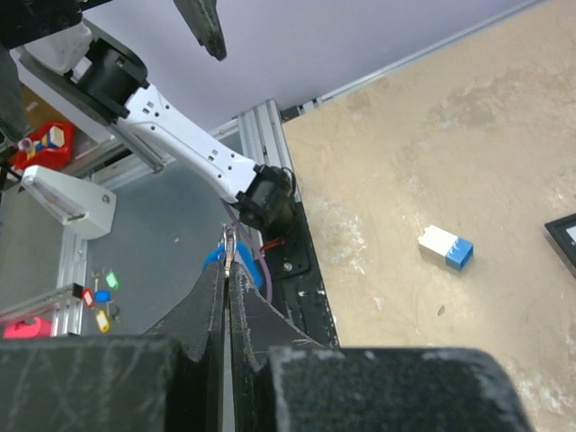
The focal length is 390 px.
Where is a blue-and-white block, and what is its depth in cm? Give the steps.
Position in the image: (447, 247)
Edge pixels: (438, 260), (451, 233)
Apparent size = √((451 − 438)² + (260 − 233)²) = 30 px
Actual size ≈ 3.9 cm
Distance = focal length × actual size ÷ apparent size = 390 × 3.9 ÷ 30 = 50.7 cm
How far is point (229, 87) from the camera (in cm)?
79.9
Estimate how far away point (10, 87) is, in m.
0.147
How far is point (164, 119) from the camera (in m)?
0.505
